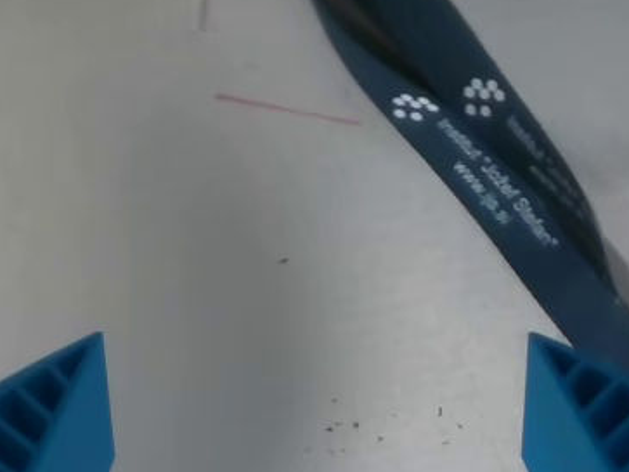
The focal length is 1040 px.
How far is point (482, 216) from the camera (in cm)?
32.9
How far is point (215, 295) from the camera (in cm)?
34.4
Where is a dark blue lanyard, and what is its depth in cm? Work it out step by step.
Location: (404, 40)
Endpoints: (457, 195), (542, 132)
Size in the image = sqrt((542 - 457)**2 + (195 - 132)**2) = 106 px
True size ~ 3.1 cm
Distance = focal length * true size / size in the image = 1040 * 3.1 / 106 = 30.4 cm
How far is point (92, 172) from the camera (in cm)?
32.7
